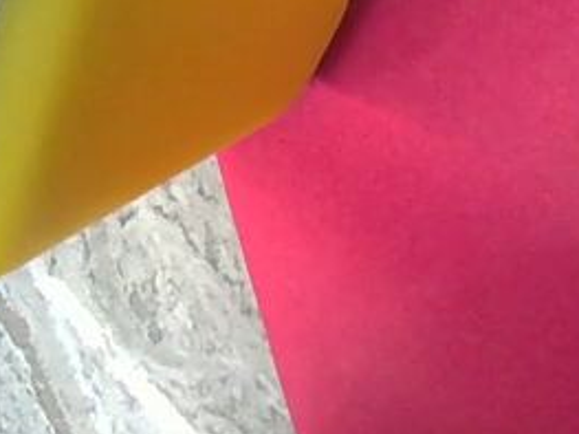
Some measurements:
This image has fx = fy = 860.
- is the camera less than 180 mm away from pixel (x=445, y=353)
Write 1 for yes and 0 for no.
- 1
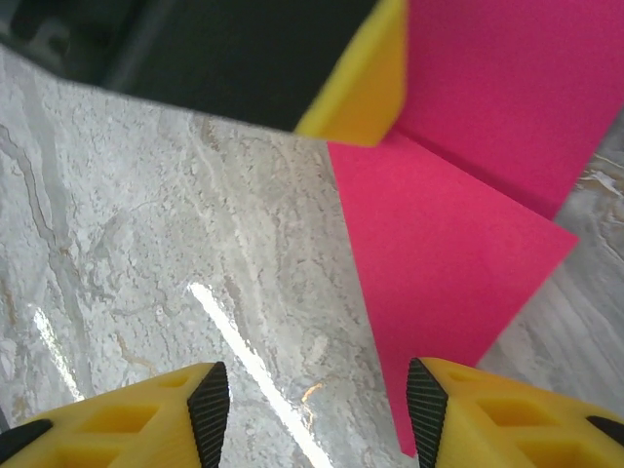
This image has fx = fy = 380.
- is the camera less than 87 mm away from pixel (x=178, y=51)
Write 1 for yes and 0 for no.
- 1
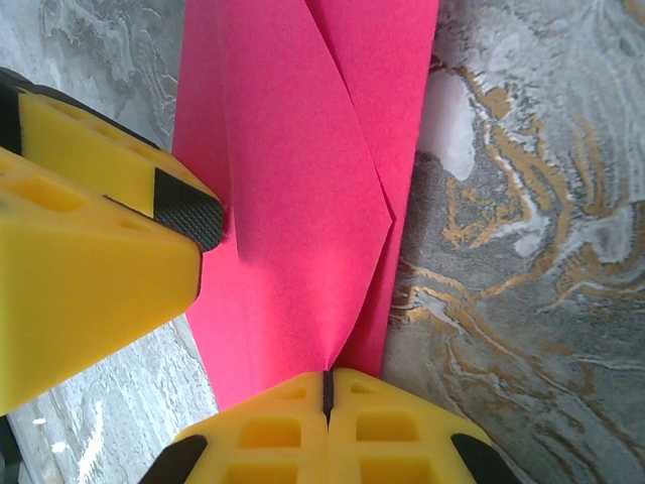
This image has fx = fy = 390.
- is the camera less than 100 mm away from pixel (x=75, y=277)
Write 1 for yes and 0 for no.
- 1
